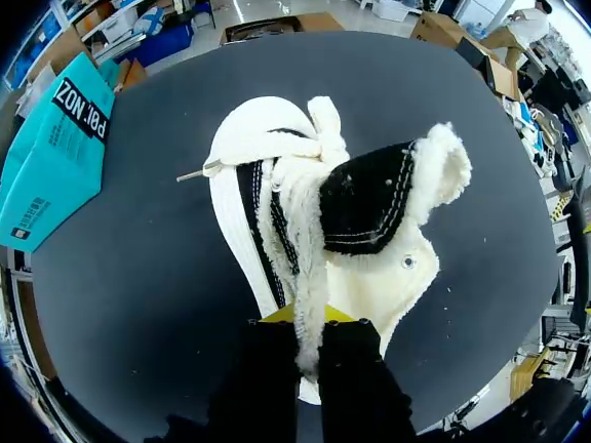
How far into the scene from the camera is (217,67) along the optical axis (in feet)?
0.876

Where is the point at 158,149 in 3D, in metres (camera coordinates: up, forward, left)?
(0.095, 0.234, 0.182)

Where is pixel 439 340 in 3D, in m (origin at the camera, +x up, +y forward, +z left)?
(-0.143, 0.185, -0.168)

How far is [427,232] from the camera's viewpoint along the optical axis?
213mm

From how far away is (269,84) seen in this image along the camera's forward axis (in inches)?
10.02

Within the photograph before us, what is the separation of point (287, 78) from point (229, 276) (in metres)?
0.266

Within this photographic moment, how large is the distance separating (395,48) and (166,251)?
0.511m

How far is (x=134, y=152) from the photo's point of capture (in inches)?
9.20

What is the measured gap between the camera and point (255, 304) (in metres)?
0.197

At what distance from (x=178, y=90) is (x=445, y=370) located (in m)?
0.549

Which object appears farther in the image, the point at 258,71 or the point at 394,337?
the point at 258,71

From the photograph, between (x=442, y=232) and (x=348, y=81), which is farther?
(x=348, y=81)

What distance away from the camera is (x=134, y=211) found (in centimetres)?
21.6

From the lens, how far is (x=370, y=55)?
27.9 centimetres

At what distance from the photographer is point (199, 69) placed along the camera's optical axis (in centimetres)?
26.8

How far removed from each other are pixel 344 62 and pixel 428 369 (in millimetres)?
452

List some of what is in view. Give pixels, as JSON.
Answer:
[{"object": "black stitched panel", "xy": [369, 197]}]
